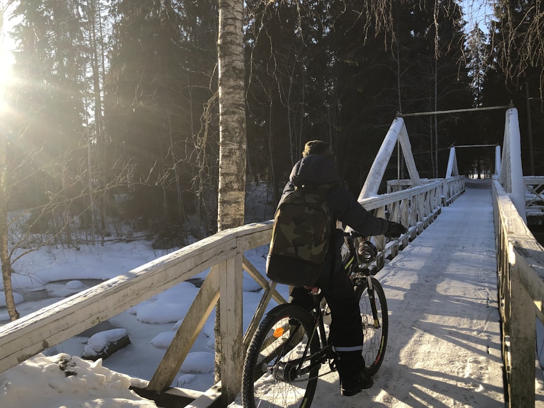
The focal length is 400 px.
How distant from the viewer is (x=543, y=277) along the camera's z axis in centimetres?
146

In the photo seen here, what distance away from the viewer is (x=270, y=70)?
520 inches

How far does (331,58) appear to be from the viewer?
2126 centimetres

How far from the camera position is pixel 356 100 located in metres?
22.6

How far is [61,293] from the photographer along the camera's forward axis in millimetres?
12988

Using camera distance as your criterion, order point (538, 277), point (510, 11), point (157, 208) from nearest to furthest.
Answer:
point (538, 277)
point (510, 11)
point (157, 208)

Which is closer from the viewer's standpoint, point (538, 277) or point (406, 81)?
point (538, 277)

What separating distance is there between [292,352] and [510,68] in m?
2.98

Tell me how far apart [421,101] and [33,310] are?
22.6 m

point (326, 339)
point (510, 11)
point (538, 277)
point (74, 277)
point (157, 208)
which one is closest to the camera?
point (538, 277)

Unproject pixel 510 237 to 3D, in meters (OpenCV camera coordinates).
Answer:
(1.32, 0.18, 2.23)

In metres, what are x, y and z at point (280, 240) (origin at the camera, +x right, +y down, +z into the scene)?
(0.04, 0.18, 2.01)

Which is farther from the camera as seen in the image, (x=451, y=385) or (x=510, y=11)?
(x=510, y=11)

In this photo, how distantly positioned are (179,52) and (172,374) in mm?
14852

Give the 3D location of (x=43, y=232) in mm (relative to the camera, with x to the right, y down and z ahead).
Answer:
(-8669, 1087, 15407)

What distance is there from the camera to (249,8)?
4908mm

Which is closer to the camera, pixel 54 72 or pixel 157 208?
pixel 54 72

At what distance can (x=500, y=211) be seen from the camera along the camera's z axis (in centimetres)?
350

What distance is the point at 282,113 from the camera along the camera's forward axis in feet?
69.5

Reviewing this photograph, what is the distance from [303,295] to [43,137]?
15246mm

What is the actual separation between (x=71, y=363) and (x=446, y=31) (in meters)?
22.7

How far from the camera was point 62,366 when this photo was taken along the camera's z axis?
234cm

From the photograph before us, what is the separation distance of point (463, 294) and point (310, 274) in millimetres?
3171
